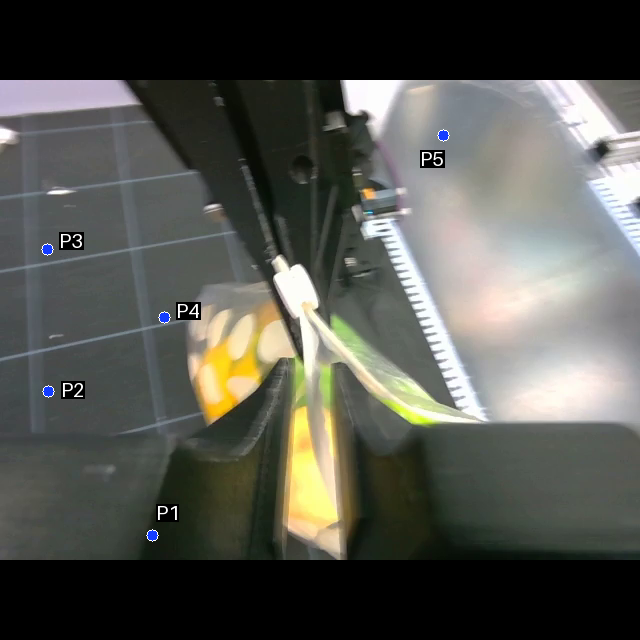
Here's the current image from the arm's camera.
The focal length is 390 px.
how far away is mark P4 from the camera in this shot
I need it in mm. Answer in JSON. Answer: {"estimate_mm": 424}
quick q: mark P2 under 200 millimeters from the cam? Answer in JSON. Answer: {"estimate": false}
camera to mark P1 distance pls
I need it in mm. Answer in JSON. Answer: {"estimate_mm": 33}
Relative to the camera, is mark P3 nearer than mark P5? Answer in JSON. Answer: {"estimate": true}
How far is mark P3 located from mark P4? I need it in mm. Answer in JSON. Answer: {"estimate_mm": 161}
